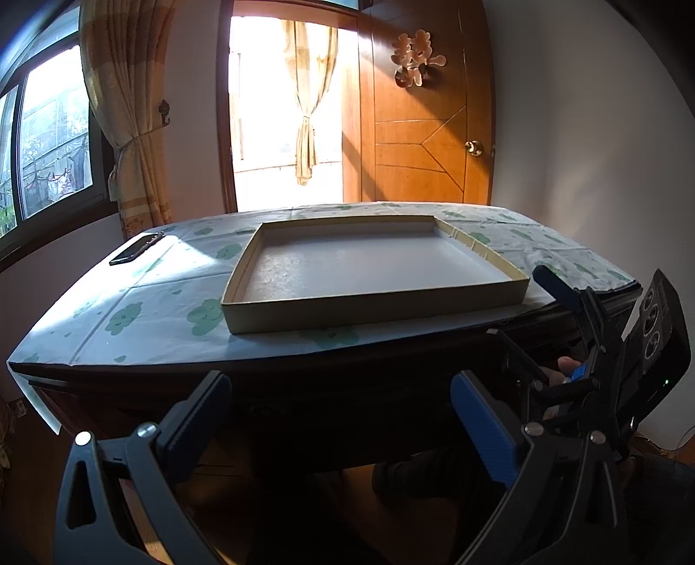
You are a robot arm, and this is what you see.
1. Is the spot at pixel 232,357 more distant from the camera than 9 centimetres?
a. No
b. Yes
b
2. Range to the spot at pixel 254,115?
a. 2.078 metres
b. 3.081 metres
a
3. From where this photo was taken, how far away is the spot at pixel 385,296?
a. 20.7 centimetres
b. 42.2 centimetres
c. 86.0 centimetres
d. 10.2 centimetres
a
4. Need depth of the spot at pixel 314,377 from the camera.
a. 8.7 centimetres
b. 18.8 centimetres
b
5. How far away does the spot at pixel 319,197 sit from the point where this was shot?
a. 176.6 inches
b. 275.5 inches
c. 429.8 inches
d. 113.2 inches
d
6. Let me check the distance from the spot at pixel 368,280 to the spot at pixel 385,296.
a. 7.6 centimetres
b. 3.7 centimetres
a
